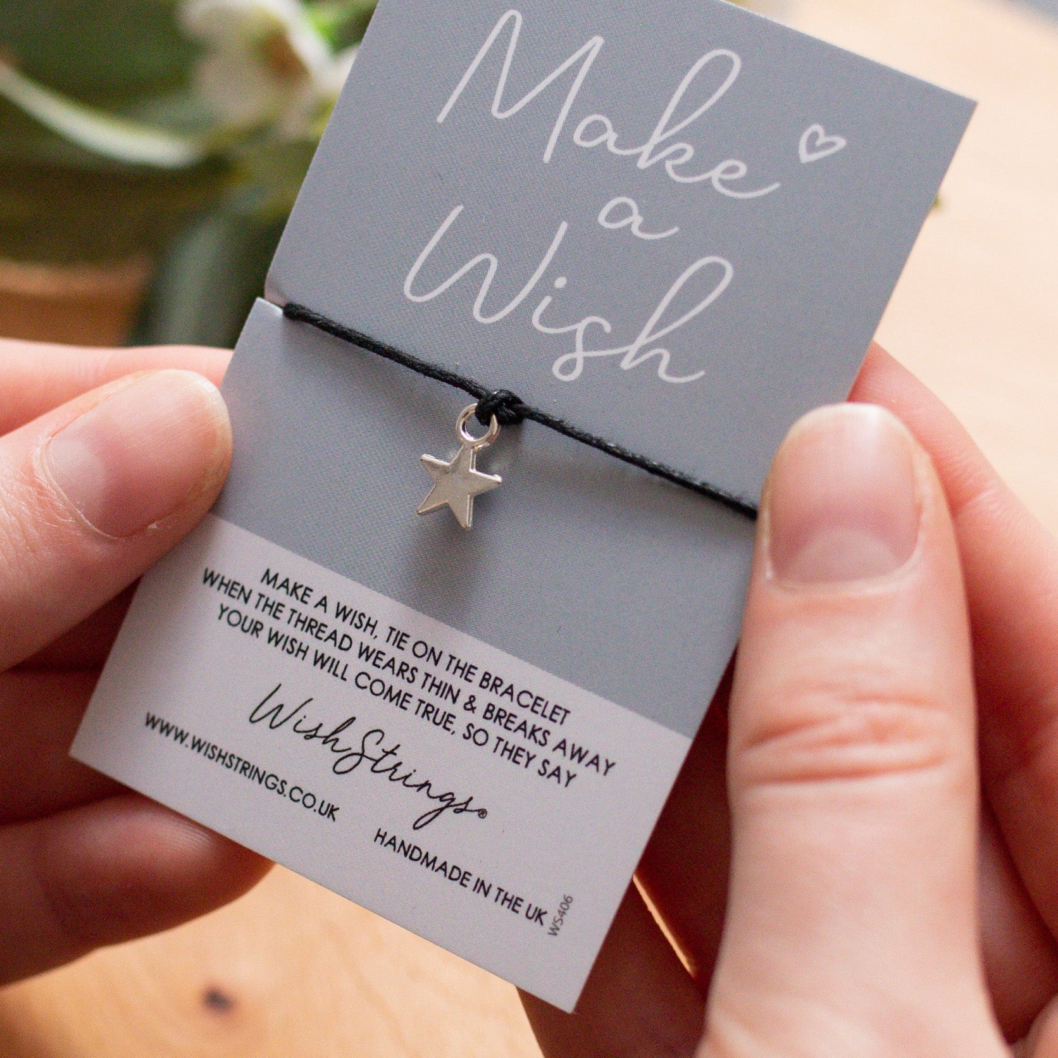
required jaw opening for the silver star charm: 0.8 cm
camera depth of the gray wish card near (606,317): 21.7 cm
range to the silver star charm: 21.7 cm
